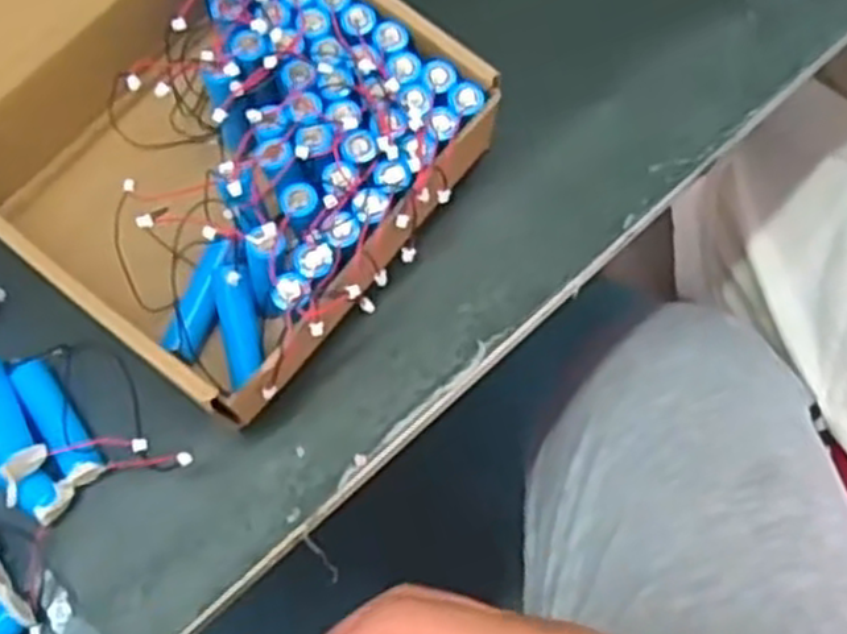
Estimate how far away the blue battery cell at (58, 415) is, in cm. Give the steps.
Opposite edges: (22, 362), (91, 481)
Real size ≈ 5.2 cm
Size in pixels = √((91 − 22)² + (481 − 362)²) = 138 px
Focal length ≈ 1000 px
Depth = focal length × real size / size in pixels = 1000 × 5.2 / 138 = 37.7 cm
